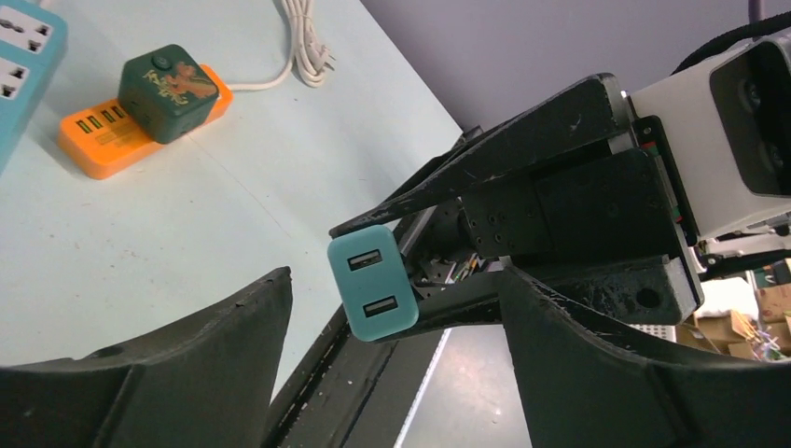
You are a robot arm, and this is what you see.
[request] If the arm swaps the places of the plug and the dark green cube near <168, 82>, which way does the plug travel in the image, left or right?
[reply] left
[request] If I poke the right side of the plug, as seen in the image, does it move closer to the orange strip?
[reply] yes
[request] To move the orange strip to the centre of the picture, should it be slid left or right?
[reply] right
[request] A helper must lay a rope straight from the camera to one object. Which requires the longest rope, the plug or the orange strip?
[reply] the orange strip
